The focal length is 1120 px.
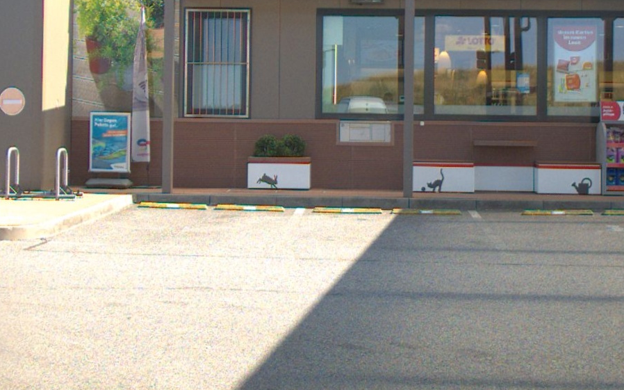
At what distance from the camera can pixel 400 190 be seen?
18173mm

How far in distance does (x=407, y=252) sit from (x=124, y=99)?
26.8ft

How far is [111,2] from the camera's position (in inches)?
732

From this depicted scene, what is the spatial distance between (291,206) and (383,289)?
24.1ft

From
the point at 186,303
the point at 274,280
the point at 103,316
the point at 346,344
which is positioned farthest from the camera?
the point at 274,280

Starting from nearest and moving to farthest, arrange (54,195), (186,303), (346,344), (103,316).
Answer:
(346,344) → (103,316) → (186,303) → (54,195)

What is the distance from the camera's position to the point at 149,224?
1434cm

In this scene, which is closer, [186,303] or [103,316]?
[103,316]

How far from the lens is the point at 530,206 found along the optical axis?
55.1 ft

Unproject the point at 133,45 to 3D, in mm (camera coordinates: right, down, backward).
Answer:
(-2996, -2381, -18670)

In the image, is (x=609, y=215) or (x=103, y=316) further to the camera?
(x=609, y=215)

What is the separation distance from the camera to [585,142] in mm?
18408

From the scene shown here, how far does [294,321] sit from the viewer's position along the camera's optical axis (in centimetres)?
814

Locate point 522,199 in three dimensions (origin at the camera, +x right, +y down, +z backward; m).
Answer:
(3.15, 0.06, -16.82)

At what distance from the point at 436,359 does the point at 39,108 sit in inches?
446

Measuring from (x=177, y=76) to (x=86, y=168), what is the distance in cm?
212

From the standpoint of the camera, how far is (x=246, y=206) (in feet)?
53.1

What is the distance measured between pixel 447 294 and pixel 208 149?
9824 millimetres

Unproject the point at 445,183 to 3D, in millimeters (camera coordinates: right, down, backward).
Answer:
(2143, -187, -18018)

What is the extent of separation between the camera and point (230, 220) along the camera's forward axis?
15019mm

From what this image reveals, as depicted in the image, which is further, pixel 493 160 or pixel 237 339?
pixel 493 160

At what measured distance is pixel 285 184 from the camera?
18179mm

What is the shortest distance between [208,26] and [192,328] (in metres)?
14.1
